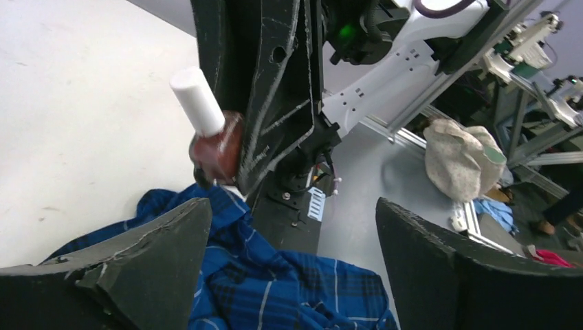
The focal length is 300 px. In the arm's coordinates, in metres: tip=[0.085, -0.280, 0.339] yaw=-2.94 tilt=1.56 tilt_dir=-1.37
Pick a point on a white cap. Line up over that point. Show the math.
White cap: at (189, 84)
Going straight down, the gripper lands at: (180, 325)
Gap right in the image ~ -0.063 m (as if seen from straight overhead; perspective puts the point's pixel right of the landing spot)
Gap up in the image ~ 0.033 m
Image right, in the arm's axes = (cos(yaw), sin(yaw)) = (cos(-2.94), sin(-2.94)) = (-0.980, -0.200)
Image up, in the arm's axes = (-sin(yaw), cos(yaw)) = (0.200, -0.980)
Move = gap right * image right + gap up * image up = -0.063 * (-0.980, -0.200) + 0.033 * (0.200, -0.980) = (0.068, -0.020) m
Goal = tip + move = (0.085, -0.280) + (0.068, -0.020) = (0.153, -0.300) m
Distance to move = sqrt(0.068**2 + (-0.020)**2) = 0.071 m
Already lined up (within 0.02 m)? 0.071 >= 0.02, so no
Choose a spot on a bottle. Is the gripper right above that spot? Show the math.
Bottle: at (215, 144)
Going straight down, the gripper lands at: (180, 325)
Gap right in the image ~ -0.042 m (as if seen from straight overhead; perspective puts the point's pixel right of the landing spot)
Gap up in the image ~ 0.028 m
Image right, in the arm's axes = (cos(yaw), sin(yaw)) = (cos(-2.94), sin(-2.94)) = (-0.980, -0.200)
Image up, in the arm's axes = (-sin(yaw), cos(yaw)) = (0.200, -0.980)
Move = gap right * image right + gap up * image up = -0.042 * (-0.980, -0.200) + 0.028 * (0.200, -0.980) = (0.047, -0.019) m
Goal = tip + move = (0.085, -0.280) + (0.047, -0.019) = (0.132, -0.299) m
Distance to move = sqrt(0.047**2 + (-0.019)**2) = 0.051 m
Lined up (within 0.02 m)? 0.051 >= 0.02, so no
